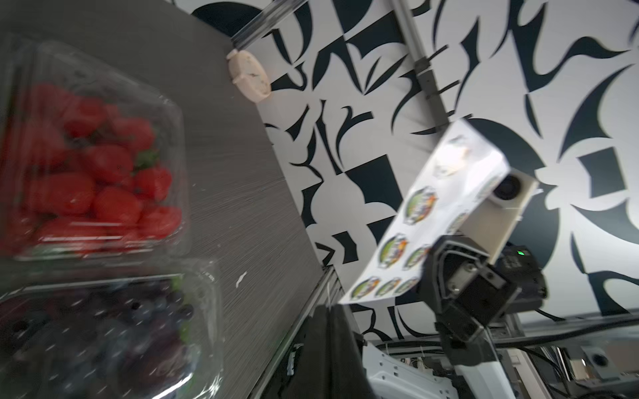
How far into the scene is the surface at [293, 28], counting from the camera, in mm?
654 mm
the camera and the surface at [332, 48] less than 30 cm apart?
no
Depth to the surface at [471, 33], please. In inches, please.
20.3 in
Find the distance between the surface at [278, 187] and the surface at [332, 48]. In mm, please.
398 mm
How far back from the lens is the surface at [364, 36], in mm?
595 mm
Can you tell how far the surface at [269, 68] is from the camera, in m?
0.700 m
